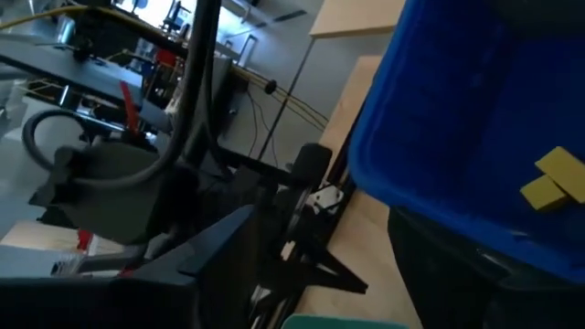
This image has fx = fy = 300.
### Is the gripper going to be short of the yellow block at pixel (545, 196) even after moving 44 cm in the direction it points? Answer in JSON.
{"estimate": false}

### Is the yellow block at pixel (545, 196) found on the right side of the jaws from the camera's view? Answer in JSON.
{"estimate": true}

